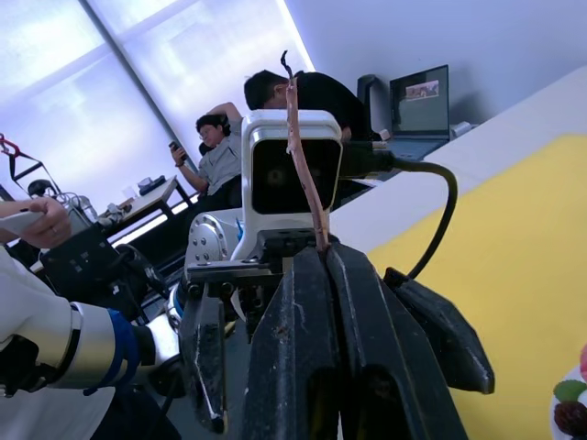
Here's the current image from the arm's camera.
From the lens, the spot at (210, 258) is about 10.4 inches away.
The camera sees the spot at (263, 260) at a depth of 6.4 inches.
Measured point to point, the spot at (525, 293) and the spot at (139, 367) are 14.0 inches apart.
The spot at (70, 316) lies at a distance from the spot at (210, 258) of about 4.8 inches.
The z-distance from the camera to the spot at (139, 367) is 12.1 inches.
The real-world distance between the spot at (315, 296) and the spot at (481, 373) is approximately 2.1 inches.
